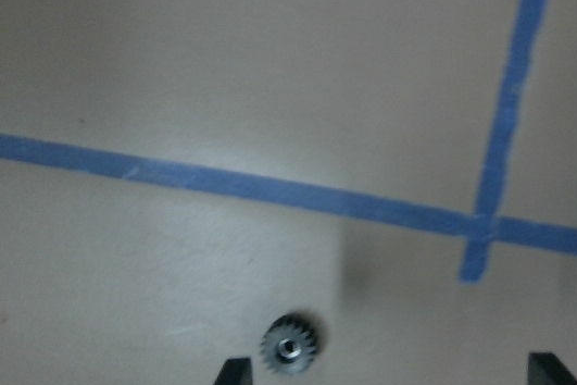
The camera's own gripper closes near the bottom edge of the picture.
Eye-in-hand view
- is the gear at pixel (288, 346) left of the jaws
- Yes
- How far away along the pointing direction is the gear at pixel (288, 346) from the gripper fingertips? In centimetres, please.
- 3.8 cm
